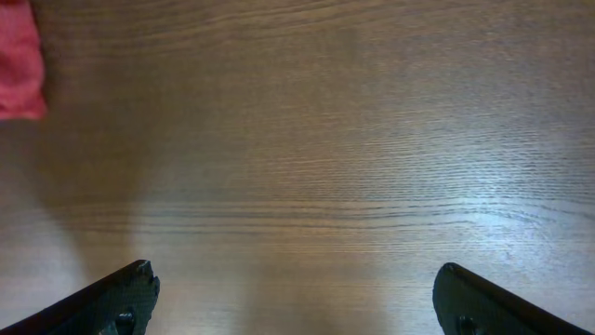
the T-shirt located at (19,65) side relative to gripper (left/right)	left
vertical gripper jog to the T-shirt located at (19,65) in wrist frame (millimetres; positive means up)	45
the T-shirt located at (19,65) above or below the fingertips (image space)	above
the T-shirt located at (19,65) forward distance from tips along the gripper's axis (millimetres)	181
